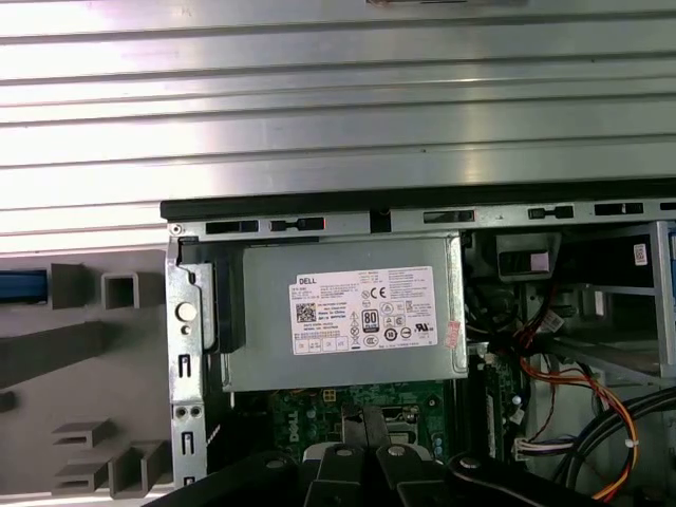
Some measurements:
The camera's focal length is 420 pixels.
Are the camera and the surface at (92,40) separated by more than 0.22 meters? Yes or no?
Yes.
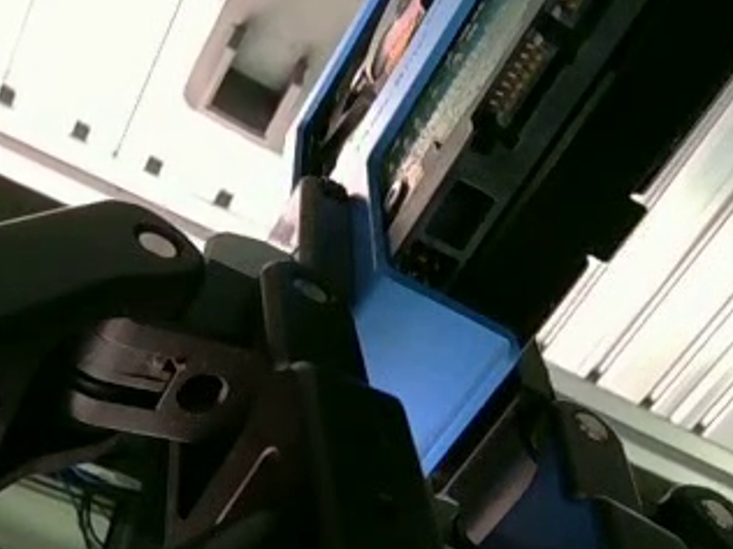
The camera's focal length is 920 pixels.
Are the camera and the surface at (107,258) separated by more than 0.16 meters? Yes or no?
No.
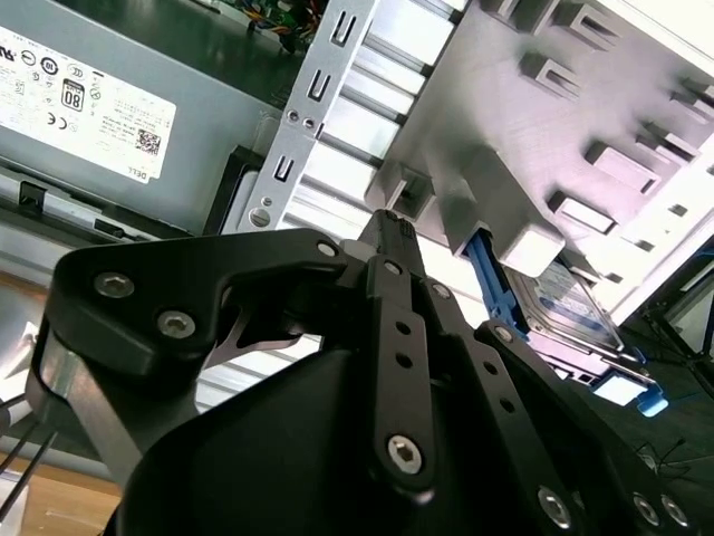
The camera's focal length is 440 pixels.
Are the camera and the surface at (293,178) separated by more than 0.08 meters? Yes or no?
Yes.
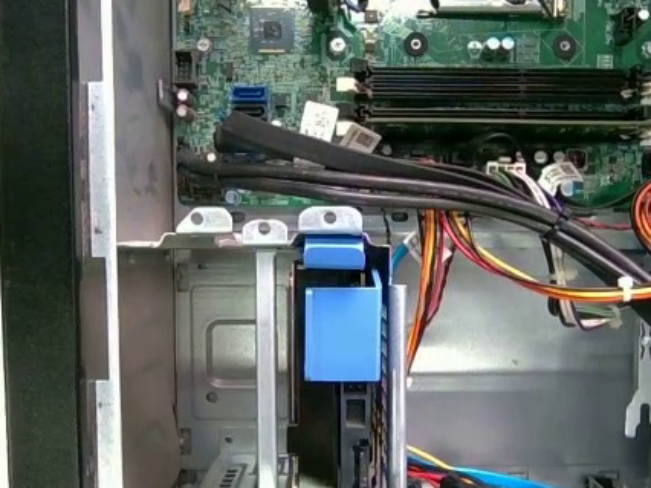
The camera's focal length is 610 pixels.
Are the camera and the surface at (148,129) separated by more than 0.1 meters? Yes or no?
Yes.
